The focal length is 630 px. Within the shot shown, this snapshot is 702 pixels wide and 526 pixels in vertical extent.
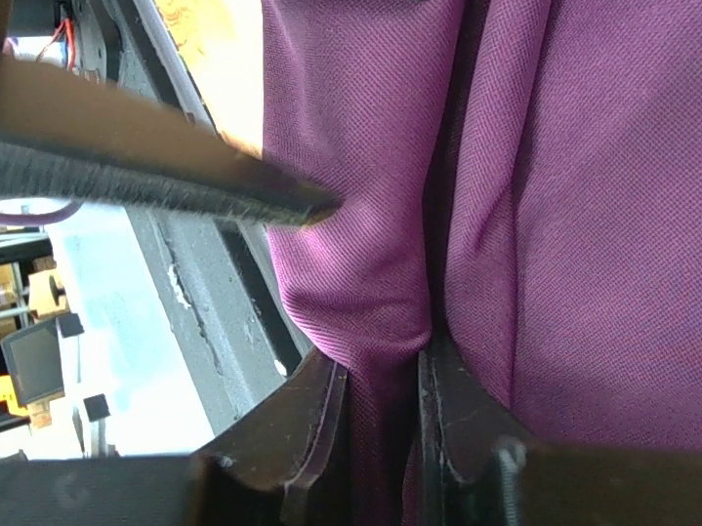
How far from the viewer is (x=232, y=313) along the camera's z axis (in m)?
0.282

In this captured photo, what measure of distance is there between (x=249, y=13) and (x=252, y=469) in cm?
17.3

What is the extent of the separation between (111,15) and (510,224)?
1.007 feet

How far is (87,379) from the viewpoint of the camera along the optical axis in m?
0.793

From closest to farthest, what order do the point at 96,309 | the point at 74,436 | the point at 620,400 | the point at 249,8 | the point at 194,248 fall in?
the point at 620,400 < the point at 249,8 < the point at 194,248 < the point at 96,309 < the point at 74,436

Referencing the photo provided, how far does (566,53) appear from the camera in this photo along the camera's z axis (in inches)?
4.04

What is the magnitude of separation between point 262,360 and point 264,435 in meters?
0.183

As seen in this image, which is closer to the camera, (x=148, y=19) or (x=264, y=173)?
(x=264, y=173)

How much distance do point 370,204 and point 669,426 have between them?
6.3 centimetres

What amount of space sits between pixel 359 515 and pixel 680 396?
59 mm

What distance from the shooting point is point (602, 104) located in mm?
99

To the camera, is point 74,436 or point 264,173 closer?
point 264,173

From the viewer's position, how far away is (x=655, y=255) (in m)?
0.097

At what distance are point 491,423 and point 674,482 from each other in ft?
0.179

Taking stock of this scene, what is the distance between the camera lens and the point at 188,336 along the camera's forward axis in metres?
0.340

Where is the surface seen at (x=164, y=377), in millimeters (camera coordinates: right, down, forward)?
(-124, 76, 427)

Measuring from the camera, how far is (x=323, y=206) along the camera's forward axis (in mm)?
105

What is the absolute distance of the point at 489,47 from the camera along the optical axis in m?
0.106

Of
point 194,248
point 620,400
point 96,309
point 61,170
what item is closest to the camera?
point 61,170

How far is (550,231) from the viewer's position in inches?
4.46

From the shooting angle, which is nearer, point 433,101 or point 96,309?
point 433,101

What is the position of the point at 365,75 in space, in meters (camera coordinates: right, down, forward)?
(0.003, -0.032, 0.109)

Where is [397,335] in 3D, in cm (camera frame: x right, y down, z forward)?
(0.9, 1.4, 12.1)
